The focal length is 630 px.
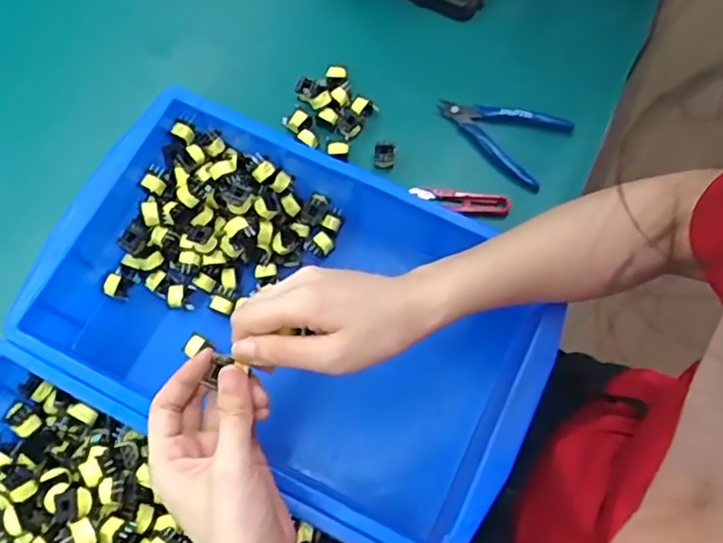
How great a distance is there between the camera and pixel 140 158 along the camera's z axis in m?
0.503

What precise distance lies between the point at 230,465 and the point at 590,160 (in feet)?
2.060

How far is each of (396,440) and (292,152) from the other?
24.8 cm

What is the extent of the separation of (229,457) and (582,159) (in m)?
0.621

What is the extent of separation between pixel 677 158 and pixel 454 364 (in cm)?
123.9

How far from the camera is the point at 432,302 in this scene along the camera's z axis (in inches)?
15.27

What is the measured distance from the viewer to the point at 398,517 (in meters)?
0.483

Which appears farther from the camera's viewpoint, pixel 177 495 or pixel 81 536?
pixel 81 536

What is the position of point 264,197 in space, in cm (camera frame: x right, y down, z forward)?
(-7.8, -5.9, 50.4)

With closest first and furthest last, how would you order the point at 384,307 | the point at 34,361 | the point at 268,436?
the point at 384,307, the point at 34,361, the point at 268,436

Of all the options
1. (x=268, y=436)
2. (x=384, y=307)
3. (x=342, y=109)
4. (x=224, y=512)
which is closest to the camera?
(x=224, y=512)

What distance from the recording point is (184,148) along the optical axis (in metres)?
0.506

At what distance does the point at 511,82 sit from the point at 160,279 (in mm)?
461

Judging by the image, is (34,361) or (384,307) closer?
(384,307)

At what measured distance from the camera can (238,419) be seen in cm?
34.3

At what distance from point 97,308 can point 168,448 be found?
0.216 metres

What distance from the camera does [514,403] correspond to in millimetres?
442

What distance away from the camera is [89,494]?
16.01 inches

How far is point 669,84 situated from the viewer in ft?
4.492

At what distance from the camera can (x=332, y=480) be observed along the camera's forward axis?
48.9 cm

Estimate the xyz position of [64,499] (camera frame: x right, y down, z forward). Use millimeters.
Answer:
(-190, 146, 402)

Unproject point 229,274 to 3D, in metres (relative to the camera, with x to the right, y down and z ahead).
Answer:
(-0.111, 0.003, 0.526)

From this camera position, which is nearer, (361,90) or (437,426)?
(437,426)
